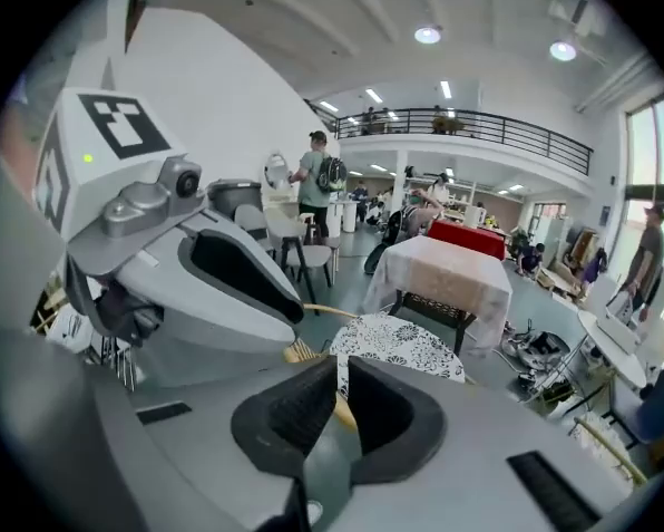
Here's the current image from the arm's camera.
Question: Depth to the surface at (x=376, y=337), please.
Answer: Its depth is about 542 mm.

Question: Depth to the surface at (x=243, y=257), please.
Answer: Its depth is about 115 mm.

Question: Depth to the surface at (x=413, y=238), please.
Answer: Its depth is about 1115 mm.

Question: Depth to the surface at (x=348, y=160), please.
Answer: Its depth is about 5121 mm.

Question: Depth to the surface at (x=281, y=305), please.
Answer: Its depth is about 120 mm.

Question: Depth to the surface at (x=212, y=216), please.
Answer: Its depth is about 116 mm.

